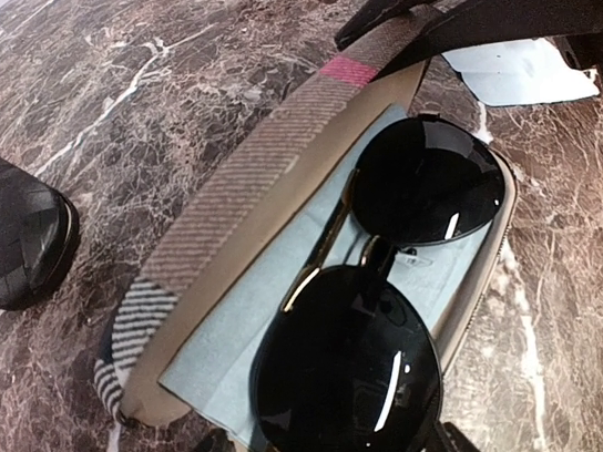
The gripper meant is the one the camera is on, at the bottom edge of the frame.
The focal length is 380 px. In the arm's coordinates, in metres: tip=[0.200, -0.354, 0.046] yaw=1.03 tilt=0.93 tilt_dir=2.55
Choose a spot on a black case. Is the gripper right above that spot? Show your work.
Black case: at (29, 225)
Where the gripper would land: (333, 444)
Error right in the picture ≈ -0.123 m
Error up in the picture ≈ 0.071 m
Picture right, in the arm's axes = (cos(yaw), sin(yaw)) = (cos(1.03), sin(1.03)) = (0.515, 0.857)
Picture up, in the arm's axes = (-sin(yaw), cos(yaw)) = (-0.857, 0.515)
Move = error right × picture right + error up × picture up = -0.123 × (0.515, 0.857) + 0.071 × (-0.857, 0.515) = (-0.124, -0.069) m
New position = tip + move = (0.200, -0.354) + (-0.124, -0.069) = (0.076, -0.423) m
Length of the move = √((-0.124)² + (-0.069)²) = 0.142 m
Lined up (within 0.02 m)? 0.142 ≥ 0.02, so no
